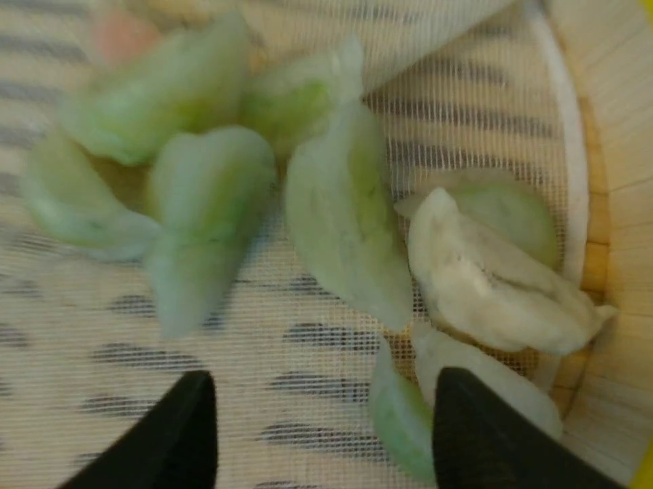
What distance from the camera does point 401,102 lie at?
7.24 inches

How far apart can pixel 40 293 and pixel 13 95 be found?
0.196ft

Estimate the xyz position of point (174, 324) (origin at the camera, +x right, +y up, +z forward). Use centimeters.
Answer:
(-4.2, -2.2, 16.7)

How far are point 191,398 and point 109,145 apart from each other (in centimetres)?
8.3

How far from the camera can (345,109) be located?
15.8 centimetres

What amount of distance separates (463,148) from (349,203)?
0.157ft

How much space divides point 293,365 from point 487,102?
0.096 meters

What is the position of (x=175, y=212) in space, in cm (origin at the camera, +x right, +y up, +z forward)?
(-3.8, 0.8, 15.4)

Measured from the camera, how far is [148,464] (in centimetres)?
8.0

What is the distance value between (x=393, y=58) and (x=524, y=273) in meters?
0.070

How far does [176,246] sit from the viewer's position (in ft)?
0.516

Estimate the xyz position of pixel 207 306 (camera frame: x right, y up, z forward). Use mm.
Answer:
(-33, -17, 167)

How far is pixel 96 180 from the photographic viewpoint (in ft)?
0.516

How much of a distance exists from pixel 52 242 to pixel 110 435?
0.055 meters

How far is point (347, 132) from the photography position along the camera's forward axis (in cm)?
15.5

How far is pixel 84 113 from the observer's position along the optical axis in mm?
162

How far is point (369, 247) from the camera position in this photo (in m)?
0.159

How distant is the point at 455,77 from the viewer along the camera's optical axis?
0.185 m
